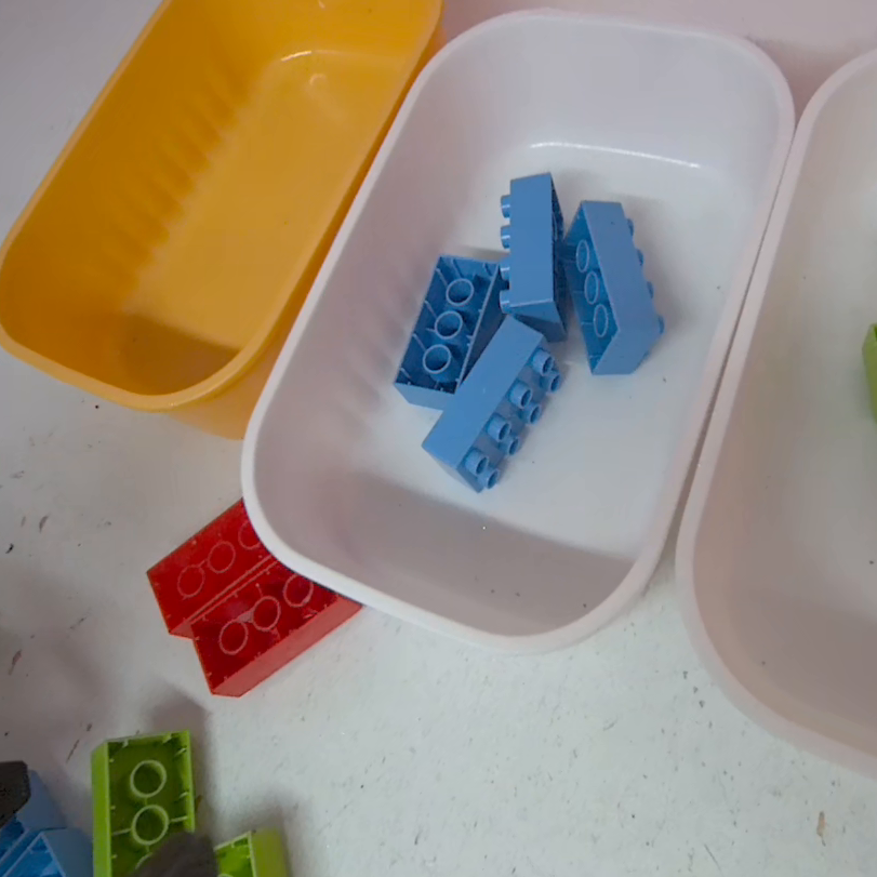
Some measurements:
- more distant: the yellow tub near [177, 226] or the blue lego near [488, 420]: The yellow tub
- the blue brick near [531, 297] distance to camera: 12 in
